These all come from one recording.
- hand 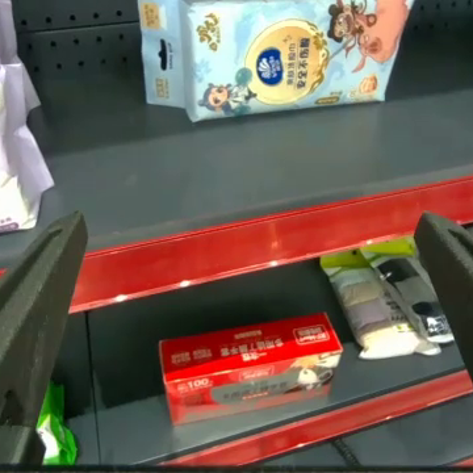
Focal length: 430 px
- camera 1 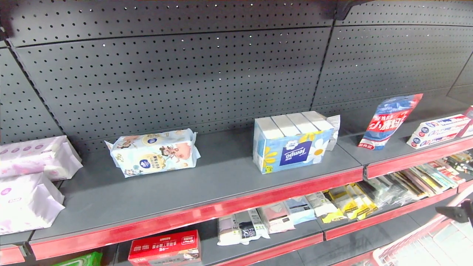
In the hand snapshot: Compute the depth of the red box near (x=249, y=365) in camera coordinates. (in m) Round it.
around 0.55 metres
